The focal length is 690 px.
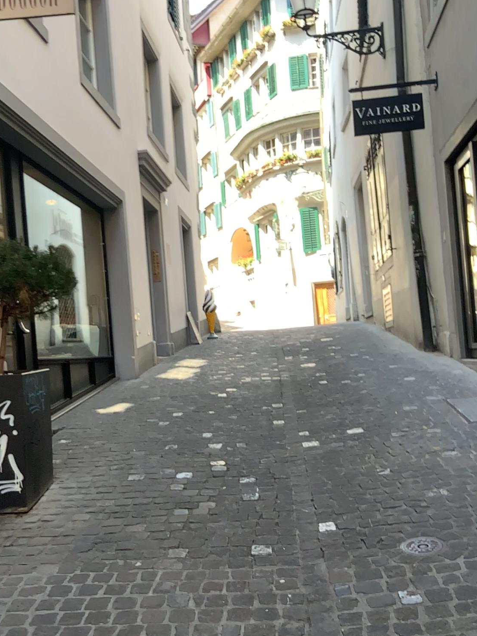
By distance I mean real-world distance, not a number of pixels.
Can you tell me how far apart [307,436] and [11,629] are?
2749mm

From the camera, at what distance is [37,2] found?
4244mm

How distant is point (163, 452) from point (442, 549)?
2305 millimetres

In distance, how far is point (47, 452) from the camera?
4.04 meters

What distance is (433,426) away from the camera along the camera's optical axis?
4.73 m

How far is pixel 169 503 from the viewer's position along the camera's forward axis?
3.70 m

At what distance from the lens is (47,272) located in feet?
12.9

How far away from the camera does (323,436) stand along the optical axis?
15.8 ft

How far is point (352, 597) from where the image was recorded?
254 centimetres

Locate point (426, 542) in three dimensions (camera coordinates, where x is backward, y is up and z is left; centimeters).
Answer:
(-292, -95, -80)

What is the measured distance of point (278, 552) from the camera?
118 inches

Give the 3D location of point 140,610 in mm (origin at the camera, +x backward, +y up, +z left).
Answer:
(-2543, -1091, 367)

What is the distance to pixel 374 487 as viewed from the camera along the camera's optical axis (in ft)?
12.1

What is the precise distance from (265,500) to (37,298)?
171cm

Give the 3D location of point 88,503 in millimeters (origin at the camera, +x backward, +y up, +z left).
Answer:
(-3768, -1026, 825)
